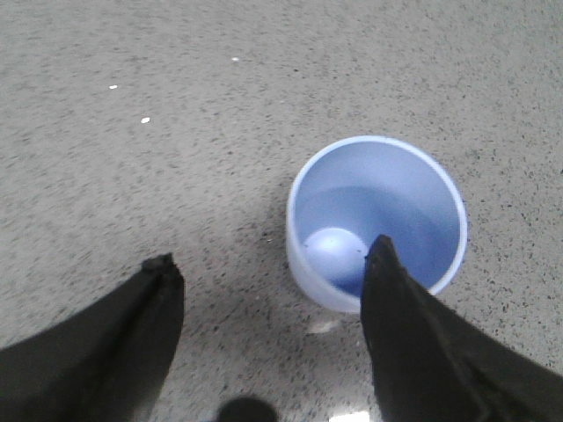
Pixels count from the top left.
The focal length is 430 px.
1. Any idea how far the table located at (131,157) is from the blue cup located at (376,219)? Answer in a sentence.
The direct distance between the table located at (131,157) and the blue cup located at (376,219) works out to 6.9 inches.
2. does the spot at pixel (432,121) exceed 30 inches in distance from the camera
no
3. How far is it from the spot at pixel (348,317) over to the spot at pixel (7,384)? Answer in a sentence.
Measured in 3D, the distance from the spot at pixel (348,317) to the spot at pixel (7,384) is 9.3 inches.
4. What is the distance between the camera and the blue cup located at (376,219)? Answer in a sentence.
Looking through the camera, the blue cup located at (376,219) is about 10.4 inches away.
